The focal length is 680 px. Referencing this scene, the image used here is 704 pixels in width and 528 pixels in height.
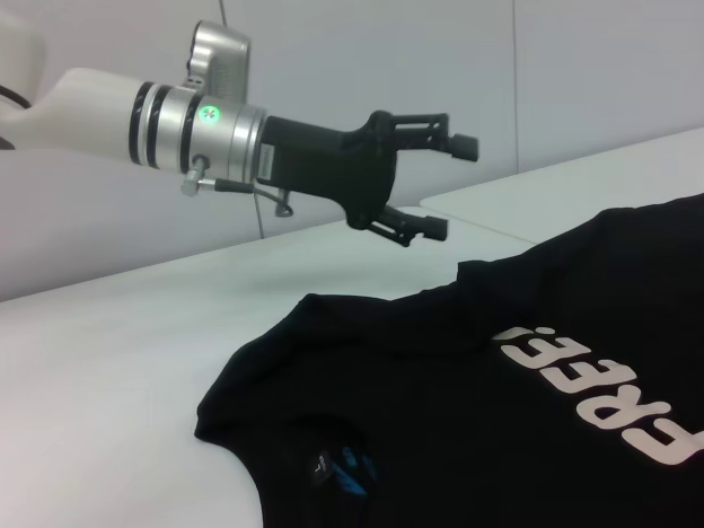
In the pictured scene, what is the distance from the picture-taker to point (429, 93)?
87.0 cm

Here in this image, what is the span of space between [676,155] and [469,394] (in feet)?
2.24

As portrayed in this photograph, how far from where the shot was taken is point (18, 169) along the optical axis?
685 millimetres

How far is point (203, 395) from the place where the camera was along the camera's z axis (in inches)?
18.20

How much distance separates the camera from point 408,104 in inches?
33.94

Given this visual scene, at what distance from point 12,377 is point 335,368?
0.825 ft

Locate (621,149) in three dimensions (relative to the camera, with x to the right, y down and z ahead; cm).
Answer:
(39.9, -17.0, 101.8)

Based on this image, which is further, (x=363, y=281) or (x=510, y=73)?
(x=510, y=73)

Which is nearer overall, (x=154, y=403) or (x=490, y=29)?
(x=154, y=403)

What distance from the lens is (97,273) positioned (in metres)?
0.75

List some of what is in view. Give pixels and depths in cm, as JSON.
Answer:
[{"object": "pale wall", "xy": [366, 42], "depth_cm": 81.4}]

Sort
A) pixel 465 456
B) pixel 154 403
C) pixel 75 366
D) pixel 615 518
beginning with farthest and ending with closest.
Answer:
pixel 75 366
pixel 154 403
pixel 465 456
pixel 615 518

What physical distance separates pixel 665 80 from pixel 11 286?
3.042 ft

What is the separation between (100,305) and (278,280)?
16.7cm

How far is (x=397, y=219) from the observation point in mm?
541

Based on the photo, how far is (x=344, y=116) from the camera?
2.718ft

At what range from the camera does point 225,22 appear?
738 mm

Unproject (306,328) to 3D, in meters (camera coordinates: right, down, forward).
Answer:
(-0.034, 0.049, 0.511)
